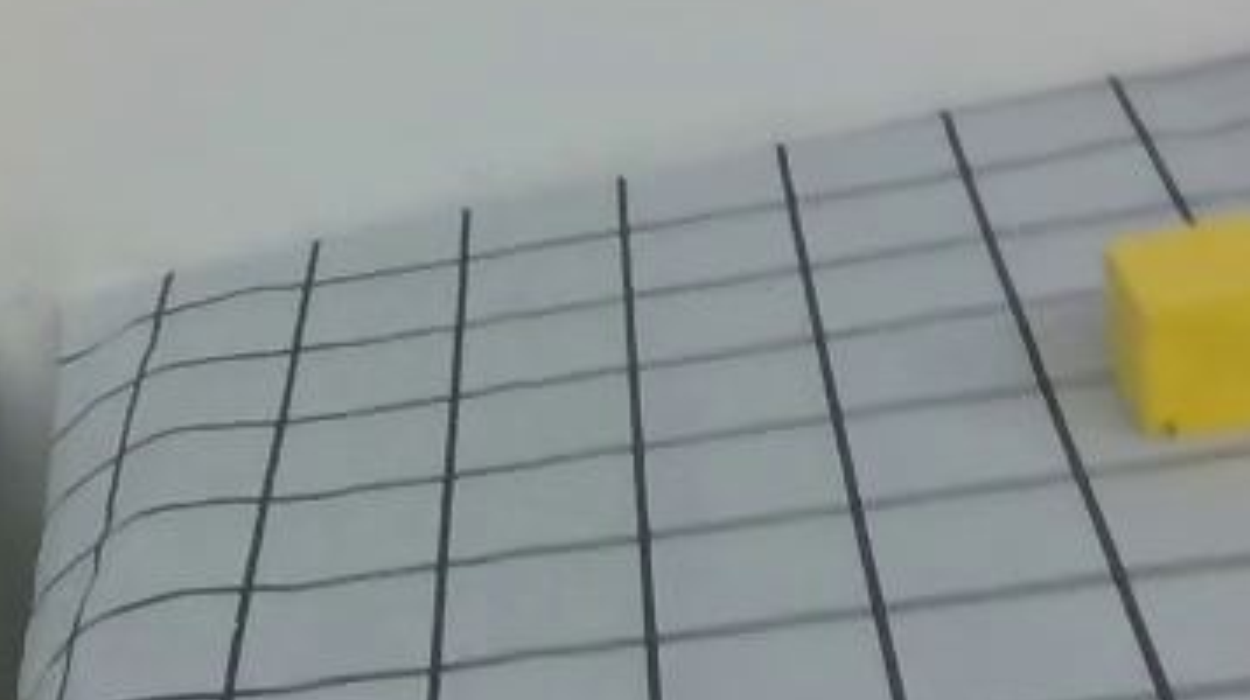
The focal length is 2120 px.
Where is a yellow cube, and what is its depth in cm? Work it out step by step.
Position in the image: (1209, 323)
Edge pixels: (1211, 222), (1211, 435)
Span in the image = 435 - 222 = 213 px
True span ≈ 4.8 cm
Distance = focal length · true span / span in the image = 2120 · 4.8 / 213 = 47.8 cm
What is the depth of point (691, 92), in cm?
65.0
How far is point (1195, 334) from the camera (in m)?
0.46
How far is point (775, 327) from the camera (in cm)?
56.2
